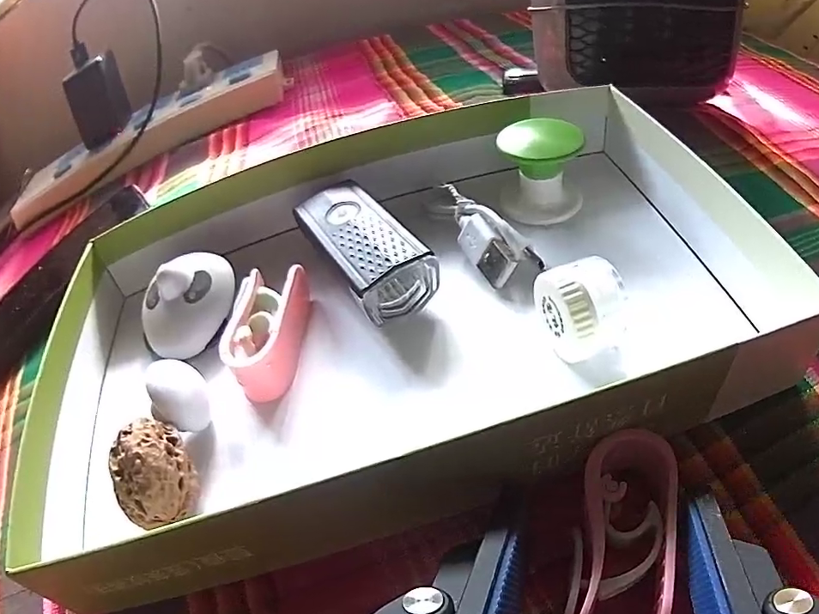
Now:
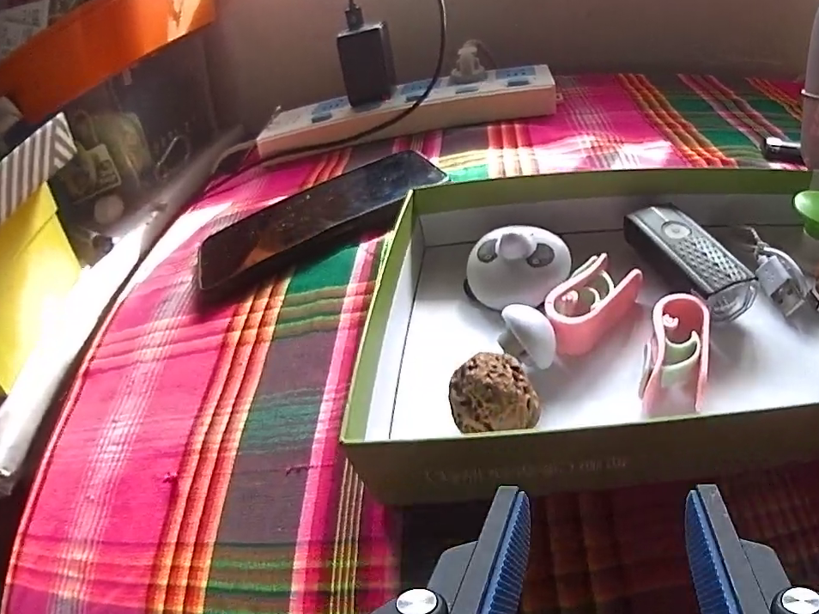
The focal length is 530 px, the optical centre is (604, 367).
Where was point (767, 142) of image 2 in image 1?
[506, 75]
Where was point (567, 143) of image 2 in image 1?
[282, 133]
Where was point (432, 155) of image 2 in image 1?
[153, 183]
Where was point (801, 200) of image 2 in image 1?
[507, 136]
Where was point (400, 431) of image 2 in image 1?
[93, 530]
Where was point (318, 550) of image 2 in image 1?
out of view
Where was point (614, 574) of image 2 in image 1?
out of view
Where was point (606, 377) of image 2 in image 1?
[269, 420]
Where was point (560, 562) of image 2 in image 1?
out of view
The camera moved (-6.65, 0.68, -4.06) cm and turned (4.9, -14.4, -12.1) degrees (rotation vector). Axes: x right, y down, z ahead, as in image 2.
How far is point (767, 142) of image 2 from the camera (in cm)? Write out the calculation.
Same point in image 1: (506, 75)
Lens distortion: too large to triangulate
Depth ~ 34.1 cm
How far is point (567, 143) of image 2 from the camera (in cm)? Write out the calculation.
Same point in image 1: (282, 133)
Lens distortion: too large to triangulate
Depth ~ 33.8 cm
